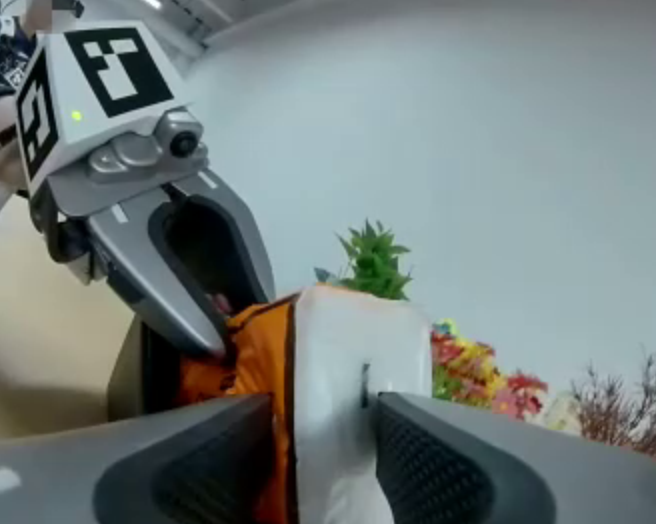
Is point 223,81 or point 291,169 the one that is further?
point 223,81

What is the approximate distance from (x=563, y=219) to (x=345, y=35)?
5.372 feet

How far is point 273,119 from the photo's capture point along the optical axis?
184.5 centimetres

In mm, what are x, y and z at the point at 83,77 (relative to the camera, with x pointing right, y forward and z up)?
(-125, 113, 92)

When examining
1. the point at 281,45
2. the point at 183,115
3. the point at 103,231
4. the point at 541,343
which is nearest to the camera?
the point at 103,231

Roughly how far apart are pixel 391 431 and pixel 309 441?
0.099ft

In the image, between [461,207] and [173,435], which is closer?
[173,435]

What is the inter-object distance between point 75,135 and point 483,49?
1434 millimetres

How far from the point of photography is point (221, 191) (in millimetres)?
196

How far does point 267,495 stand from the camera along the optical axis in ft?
0.341

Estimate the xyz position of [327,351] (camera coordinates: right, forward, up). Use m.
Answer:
(0.000, 0.111, -0.033)

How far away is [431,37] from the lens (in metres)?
1.184

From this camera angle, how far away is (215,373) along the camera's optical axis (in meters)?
0.145

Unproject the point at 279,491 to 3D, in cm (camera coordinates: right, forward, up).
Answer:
(-1.9, 10.2, -9.0)

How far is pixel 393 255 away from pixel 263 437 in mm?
555

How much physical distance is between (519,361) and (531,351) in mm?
44

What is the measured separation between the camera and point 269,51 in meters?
2.160

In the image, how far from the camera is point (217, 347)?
140 mm

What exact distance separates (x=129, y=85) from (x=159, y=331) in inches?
5.22

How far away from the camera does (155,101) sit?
5.62 inches

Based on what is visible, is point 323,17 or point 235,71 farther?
point 235,71

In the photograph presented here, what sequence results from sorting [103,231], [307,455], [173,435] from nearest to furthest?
[173,435]
[307,455]
[103,231]

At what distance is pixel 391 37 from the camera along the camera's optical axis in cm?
134.7
